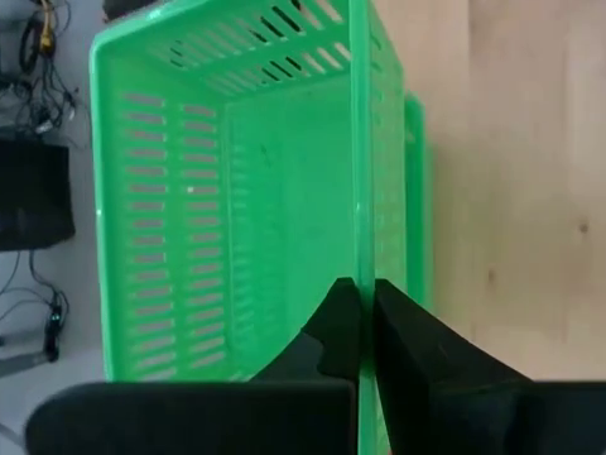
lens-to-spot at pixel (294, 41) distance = 166 millimetres
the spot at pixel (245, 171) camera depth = 219 millimetres
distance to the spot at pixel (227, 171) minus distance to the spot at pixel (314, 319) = 140 millimetres
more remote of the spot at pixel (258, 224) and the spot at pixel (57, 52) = the spot at pixel (57, 52)
